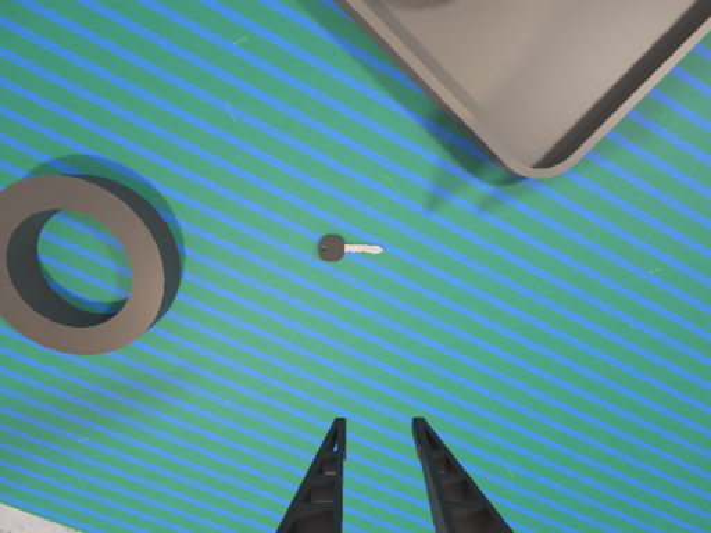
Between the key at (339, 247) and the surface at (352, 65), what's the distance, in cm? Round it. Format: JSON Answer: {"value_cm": 11}
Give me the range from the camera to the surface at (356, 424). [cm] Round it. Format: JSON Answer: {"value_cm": 30}
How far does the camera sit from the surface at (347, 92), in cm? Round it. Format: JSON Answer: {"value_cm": 24}
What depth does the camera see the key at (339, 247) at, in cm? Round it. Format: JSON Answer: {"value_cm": 26}
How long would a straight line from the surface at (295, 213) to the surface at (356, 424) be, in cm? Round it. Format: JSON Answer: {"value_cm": 17}
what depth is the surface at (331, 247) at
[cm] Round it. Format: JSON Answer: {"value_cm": 26}
